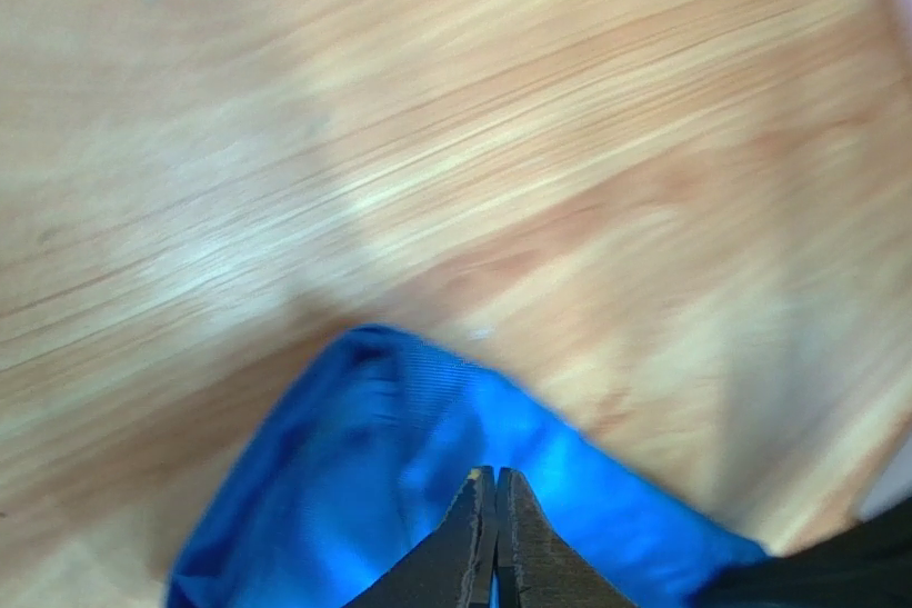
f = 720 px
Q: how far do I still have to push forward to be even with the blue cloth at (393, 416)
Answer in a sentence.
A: Only counting the approach direction, the blue cloth at (393, 416) is forward of the fingertip plane by 2.3 cm.
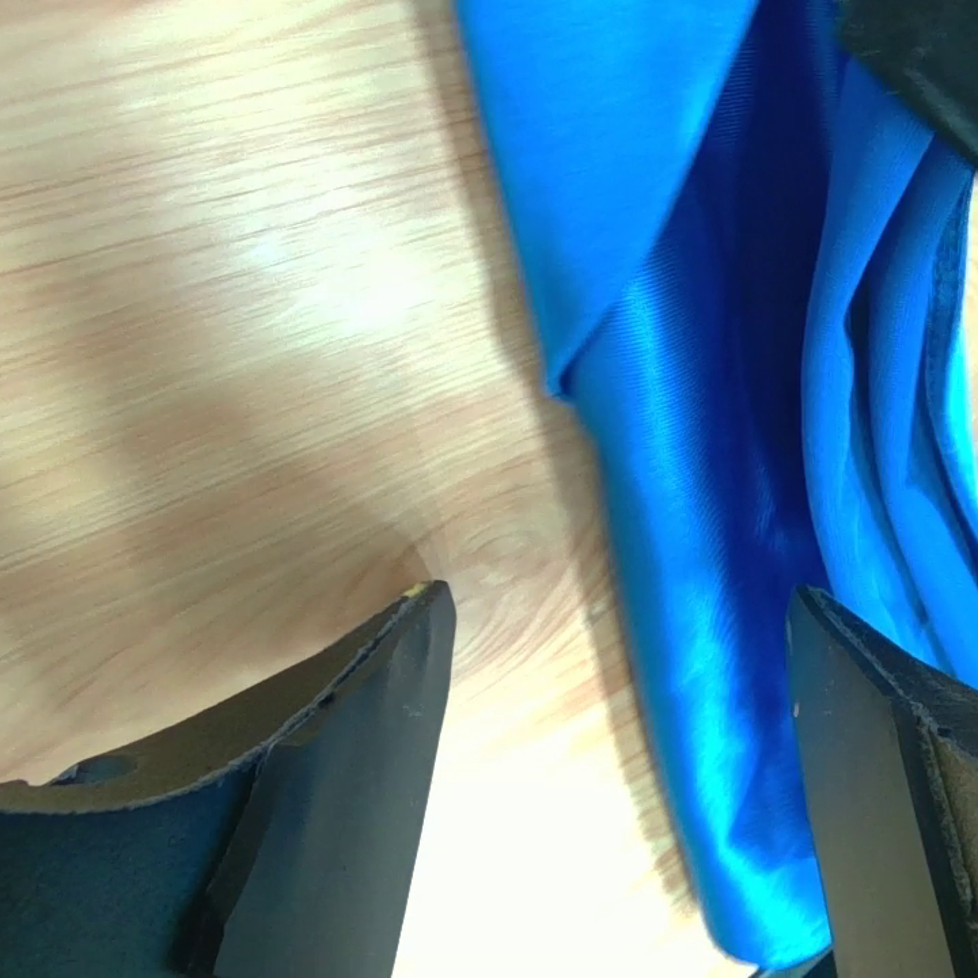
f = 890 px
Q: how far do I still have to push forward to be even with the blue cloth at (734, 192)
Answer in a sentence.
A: Only counting the approach direction, the blue cloth at (734, 192) is forward of the fingertip plane by 6.1 cm.
